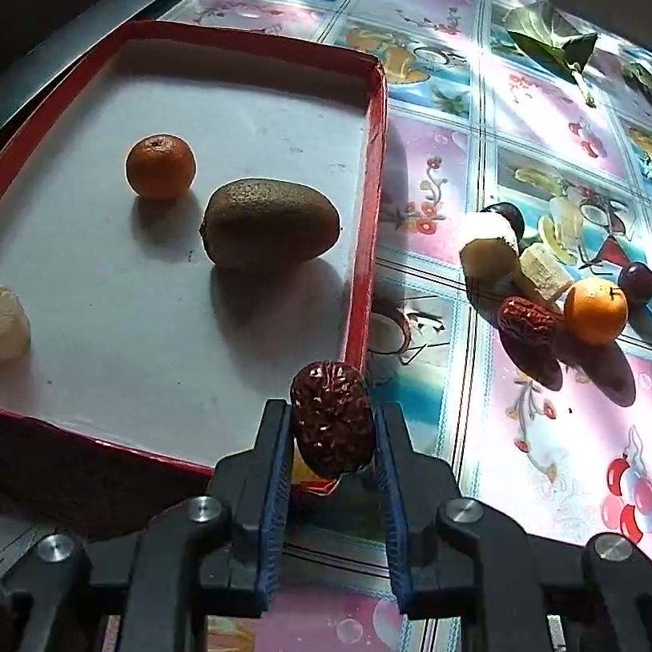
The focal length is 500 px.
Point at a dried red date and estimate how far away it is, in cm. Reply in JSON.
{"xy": [328, 392], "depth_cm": 11.6}
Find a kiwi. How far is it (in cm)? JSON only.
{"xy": [260, 226], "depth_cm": 20.0}
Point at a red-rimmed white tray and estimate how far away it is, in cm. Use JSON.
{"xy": [158, 356], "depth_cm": 19.8}
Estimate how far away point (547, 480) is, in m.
0.195
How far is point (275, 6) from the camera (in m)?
0.413
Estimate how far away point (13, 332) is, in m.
0.172
